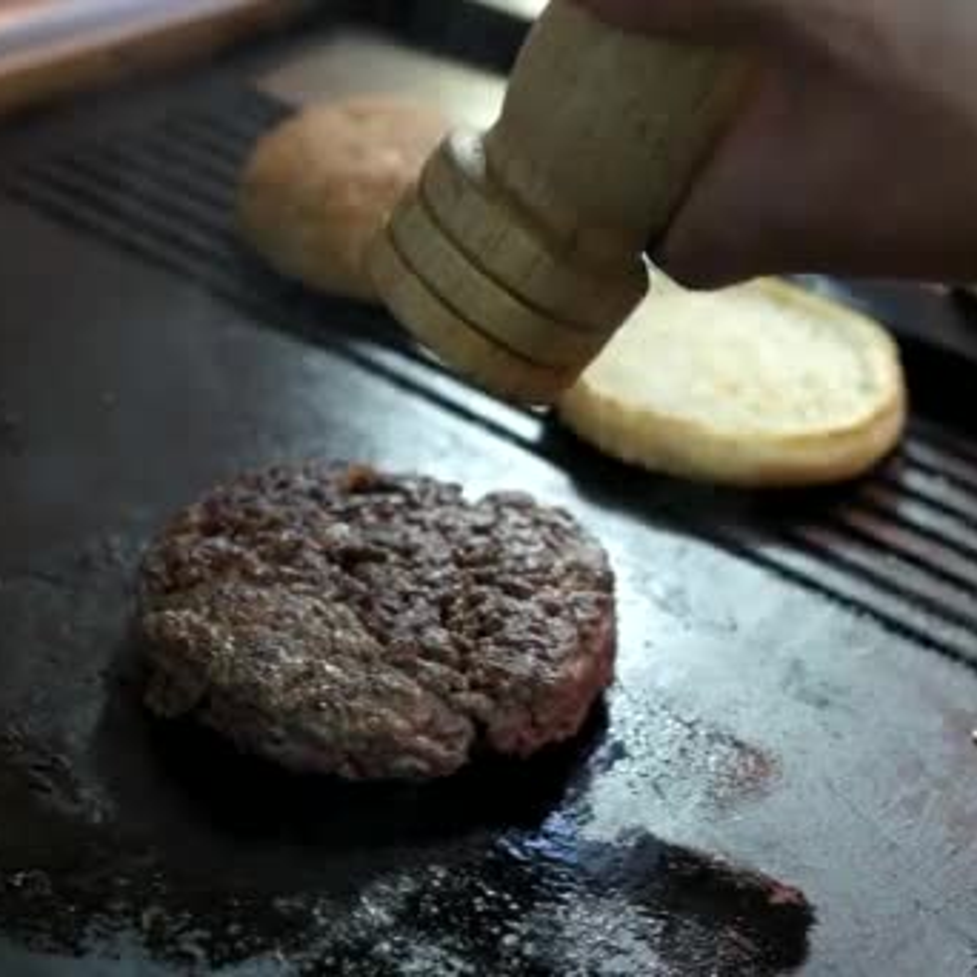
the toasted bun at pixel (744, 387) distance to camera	881 mm
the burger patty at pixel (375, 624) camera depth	718 mm
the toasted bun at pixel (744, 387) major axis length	98 mm
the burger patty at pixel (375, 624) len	115 mm
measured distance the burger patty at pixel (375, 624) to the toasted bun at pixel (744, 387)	203 mm
